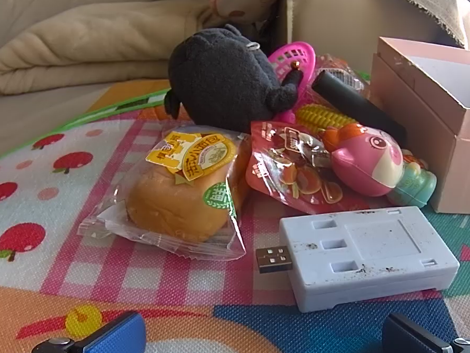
Q1. which direction does the wrapped bun need to be dragged to reach the pink toy basket at x=294, y=58, right or left?
[A] right
[B] left
A1. A

Q2. Starting at the black plush in the picture, would you move down or up to reach the pink pig toy?
[A] down
[B] up
A2. A

Q3. With the grey-white USB hub as the destination, does the pink toy basket at x=294, y=58 travel closer to the camera or farther from the camera?
[A] closer
[B] farther
A3. A

Q4. The grey-white USB hub is where the red snack packet has to end up. Which way does it move, left or right?
[A] left
[B] right
A4. B

Q5. Pick the pink pig toy as your reference: is the black plush to the left or to the right in the frame?
[A] right
[B] left
A5. B

Q6. If the robot picked up the pink pig toy and carried it over to the pink toy basket at x=294, y=58, would it move up or down in the image?
[A] up
[B] down
A6. A

Q7. Is the wrapped bun down or up from the grey-white USB hub, going by the image?
[A] up
[B] down
A7. A

Q8. To end up at the pink toy basket at x=294, y=58, does the pink pig toy have to move farther from the camera or closer to it?
[A] closer
[B] farther
A8. B

